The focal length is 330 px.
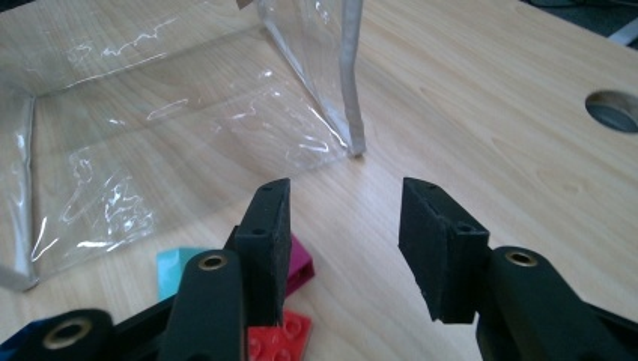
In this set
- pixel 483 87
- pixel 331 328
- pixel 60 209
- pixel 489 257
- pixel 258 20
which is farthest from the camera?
pixel 258 20

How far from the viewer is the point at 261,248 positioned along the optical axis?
72 mm

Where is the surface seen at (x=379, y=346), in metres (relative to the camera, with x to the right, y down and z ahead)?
(0.034, 0.092, 0.180)

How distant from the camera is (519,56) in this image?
304mm

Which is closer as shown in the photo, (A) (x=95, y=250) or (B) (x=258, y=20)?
(A) (x=95, y=250)

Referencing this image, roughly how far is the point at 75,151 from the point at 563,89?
41.3cm

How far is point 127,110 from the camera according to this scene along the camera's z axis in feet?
0.950

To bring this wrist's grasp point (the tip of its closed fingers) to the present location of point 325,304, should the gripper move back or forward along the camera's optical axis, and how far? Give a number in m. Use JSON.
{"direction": "forward", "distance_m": 0.081}

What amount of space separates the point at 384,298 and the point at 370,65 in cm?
21.2

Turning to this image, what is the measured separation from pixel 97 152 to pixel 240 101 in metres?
0.123

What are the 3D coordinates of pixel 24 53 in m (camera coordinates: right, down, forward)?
(-0.312, -0.135, 0.346)

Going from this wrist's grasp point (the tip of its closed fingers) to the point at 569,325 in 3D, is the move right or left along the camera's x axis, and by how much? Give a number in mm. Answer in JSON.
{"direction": "right", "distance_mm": 31}

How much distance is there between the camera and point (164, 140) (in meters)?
0.268

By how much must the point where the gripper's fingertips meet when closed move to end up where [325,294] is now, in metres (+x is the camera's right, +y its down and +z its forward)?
(-0.004, 0.062, 0.084)

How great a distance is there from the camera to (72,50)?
0.345 m

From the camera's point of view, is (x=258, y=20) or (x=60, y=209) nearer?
(x=60, y=209)

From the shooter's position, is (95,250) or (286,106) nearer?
(95,250)

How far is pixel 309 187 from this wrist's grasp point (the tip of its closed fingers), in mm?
126

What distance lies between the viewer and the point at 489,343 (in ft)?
0.222

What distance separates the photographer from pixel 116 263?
8.37 inches

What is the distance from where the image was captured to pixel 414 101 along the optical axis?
0.279m

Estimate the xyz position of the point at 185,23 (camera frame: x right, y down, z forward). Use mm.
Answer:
(-147, -175, 361)

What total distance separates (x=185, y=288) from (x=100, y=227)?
211 millimetres

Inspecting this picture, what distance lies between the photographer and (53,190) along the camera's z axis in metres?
0.246

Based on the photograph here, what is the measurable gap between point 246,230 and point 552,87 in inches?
12.38

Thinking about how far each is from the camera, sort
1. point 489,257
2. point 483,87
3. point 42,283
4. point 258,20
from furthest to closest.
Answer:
point 258,20
point 483,87
point 42,283
point 489,257

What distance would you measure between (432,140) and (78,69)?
34.6cm
